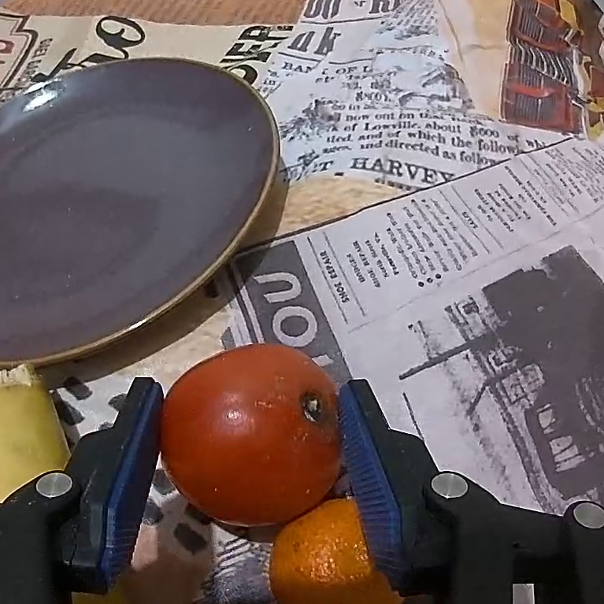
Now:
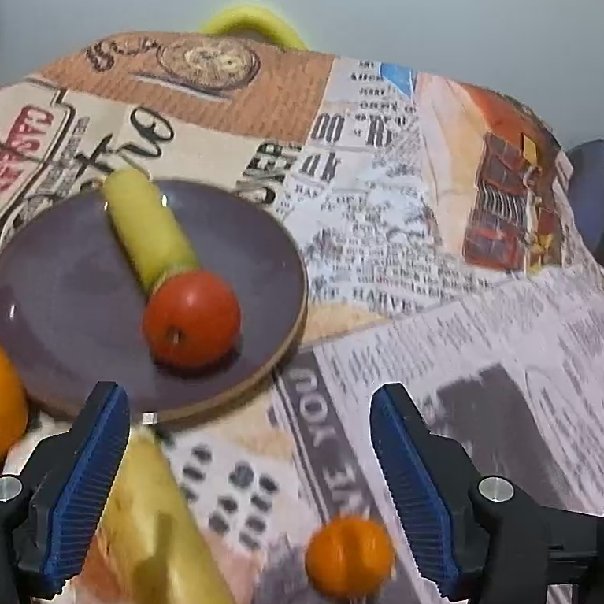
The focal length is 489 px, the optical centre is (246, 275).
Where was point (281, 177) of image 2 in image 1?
[266, 56]
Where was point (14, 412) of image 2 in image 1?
out of view
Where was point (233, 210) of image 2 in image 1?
[183, 81]
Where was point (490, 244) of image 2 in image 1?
[536, 103]
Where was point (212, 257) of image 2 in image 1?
[154, 140]
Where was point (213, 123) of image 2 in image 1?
[190, 18]
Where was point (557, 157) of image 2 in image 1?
[601, 22]
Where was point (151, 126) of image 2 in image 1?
[119, 32]
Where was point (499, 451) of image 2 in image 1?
[581, 370]
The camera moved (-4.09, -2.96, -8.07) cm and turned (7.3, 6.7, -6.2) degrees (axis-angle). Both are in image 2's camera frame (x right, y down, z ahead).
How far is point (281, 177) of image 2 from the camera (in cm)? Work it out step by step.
In image 1: (266, 56)
Lens distortion: too large to triangulate
Estimated depth ≈ 41.7 cm
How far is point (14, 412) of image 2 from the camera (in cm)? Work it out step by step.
In image 1: out of view, so can't triangulate
Estimated depth ≈ 19.4 cm
